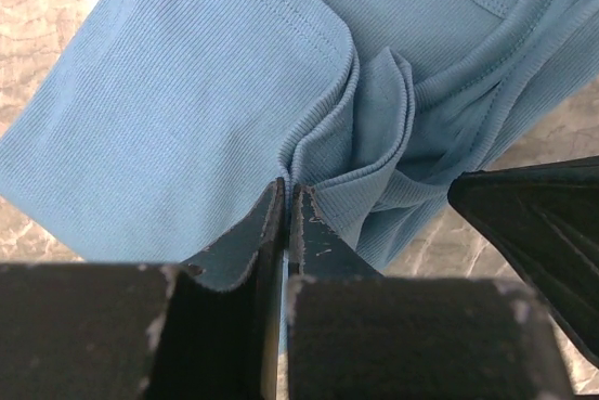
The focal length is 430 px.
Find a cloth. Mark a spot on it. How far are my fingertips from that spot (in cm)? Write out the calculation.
Where the fingertips would meet: pixel (291, 193), depth: about 14.9 cm
Cloth: pixel (321, 34), depth: about 17.9 cm
Forward = object depth - fingertip depth = 17.9 - 14.9 = 3.0 cm
Right of the fingertips: about 1.1 cm
Down from the fingertips: about -6.3 cm
Straight-line distance = sqrt(forward^2 + right^2 + down^2) = sqrt(3.0^2 + 1.1^2 + (-6.3)^2) = 7.1 cm
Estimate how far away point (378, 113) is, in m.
0.179
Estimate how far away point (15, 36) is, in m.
0.206
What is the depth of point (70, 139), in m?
0.189
